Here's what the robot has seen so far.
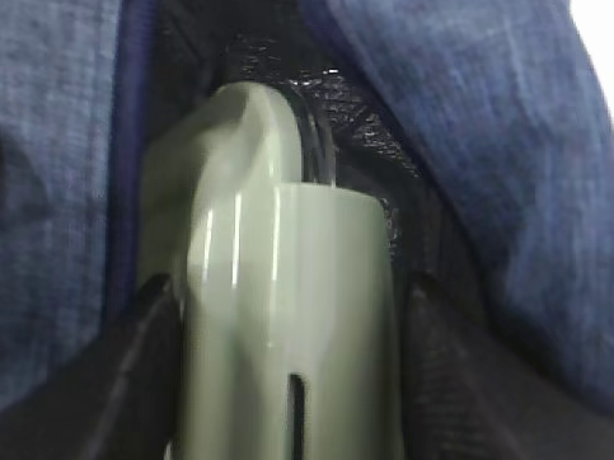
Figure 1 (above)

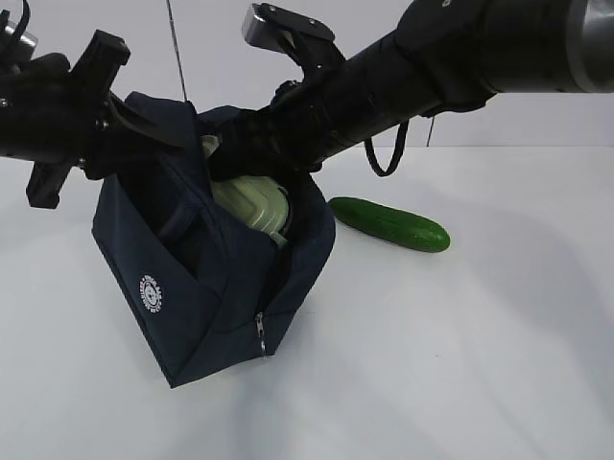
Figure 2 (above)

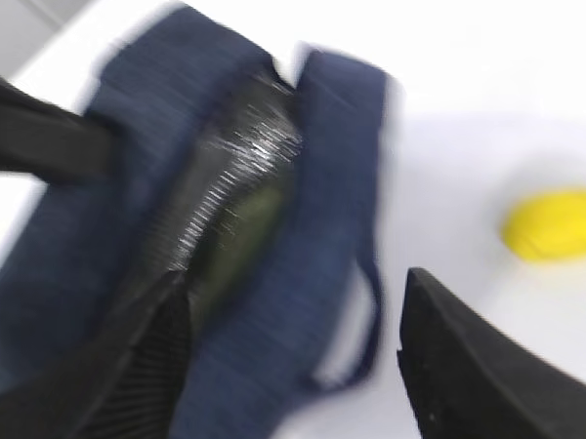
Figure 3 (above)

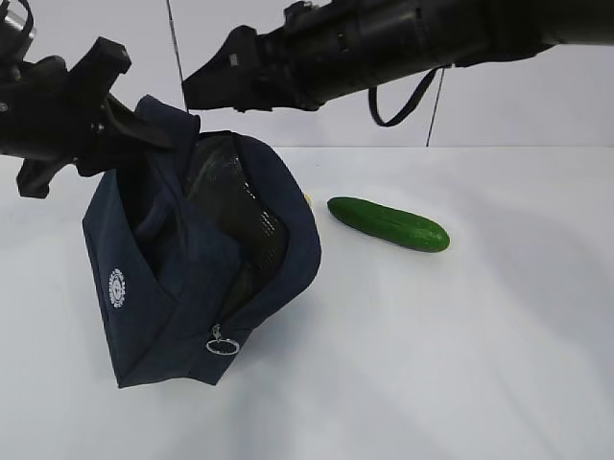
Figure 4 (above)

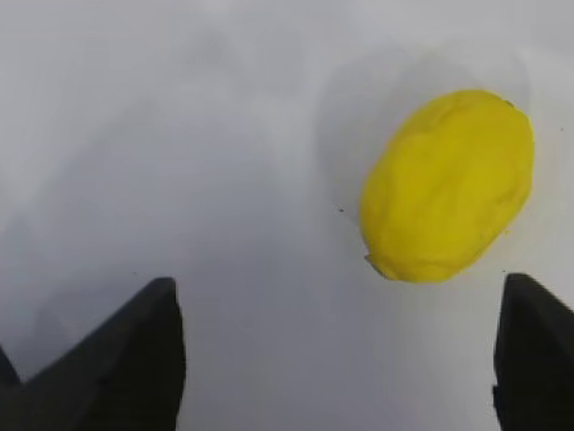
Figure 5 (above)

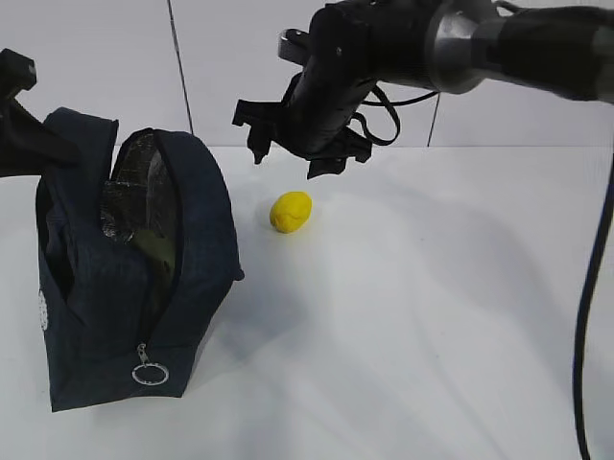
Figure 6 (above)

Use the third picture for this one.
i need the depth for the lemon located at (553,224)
35.7 cm or so.
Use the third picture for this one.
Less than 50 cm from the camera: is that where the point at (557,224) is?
Yes.
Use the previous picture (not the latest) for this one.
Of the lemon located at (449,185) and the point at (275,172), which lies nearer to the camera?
Closer: the lemon located at (449,185)
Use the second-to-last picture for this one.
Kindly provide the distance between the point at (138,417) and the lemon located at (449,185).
Around 12.3 cm, point to point.
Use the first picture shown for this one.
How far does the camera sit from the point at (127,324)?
The point at (127,324) sits about 9.6 cm away.
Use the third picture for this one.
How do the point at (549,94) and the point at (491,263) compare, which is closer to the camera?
I'd say the point at (491,263).
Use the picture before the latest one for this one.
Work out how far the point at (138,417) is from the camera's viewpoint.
Estimated at 10.1 cm.
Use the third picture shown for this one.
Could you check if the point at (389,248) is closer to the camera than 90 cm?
Yes.
